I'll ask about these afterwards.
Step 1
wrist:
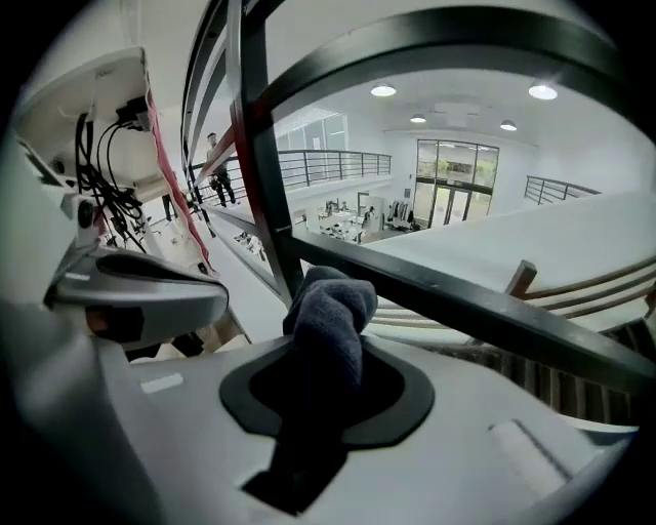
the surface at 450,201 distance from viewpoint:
5.62 m
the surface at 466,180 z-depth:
4.77 m
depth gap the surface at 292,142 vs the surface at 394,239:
3.83 m
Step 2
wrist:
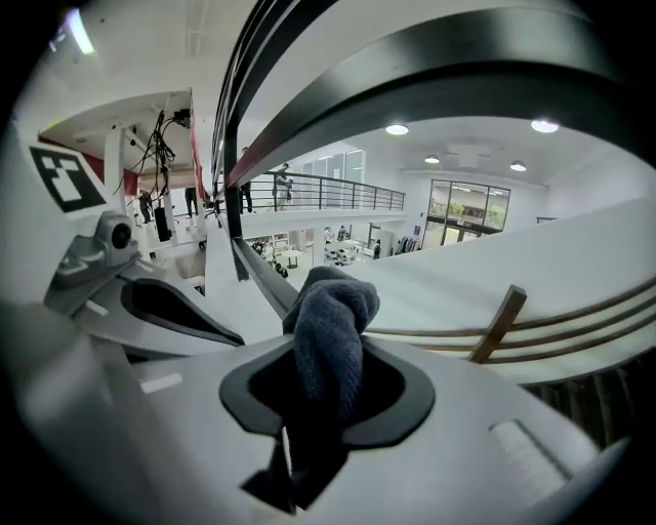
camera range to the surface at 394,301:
1.71 m
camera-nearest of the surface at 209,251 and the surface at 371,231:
the surface at 209,251
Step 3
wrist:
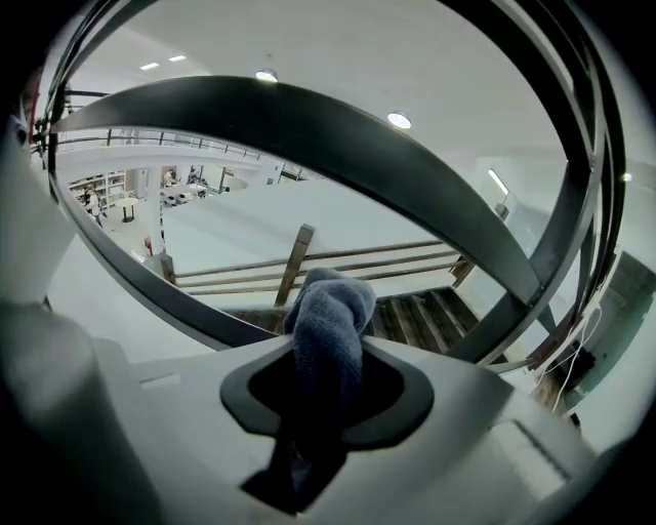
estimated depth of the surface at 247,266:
1.73 m
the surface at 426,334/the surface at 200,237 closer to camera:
the surface at 426,334
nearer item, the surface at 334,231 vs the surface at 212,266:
the surface at 334,231
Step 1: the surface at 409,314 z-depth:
1.91 m
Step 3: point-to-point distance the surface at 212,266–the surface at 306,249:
1.37 m
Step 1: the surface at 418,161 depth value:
5.68 m
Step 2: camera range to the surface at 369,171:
5.06 m
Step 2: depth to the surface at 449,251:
1.18 m
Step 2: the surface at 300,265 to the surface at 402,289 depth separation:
6.25 m
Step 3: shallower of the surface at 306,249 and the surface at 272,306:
the surface at 306,249
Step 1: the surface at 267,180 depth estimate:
0.19 m
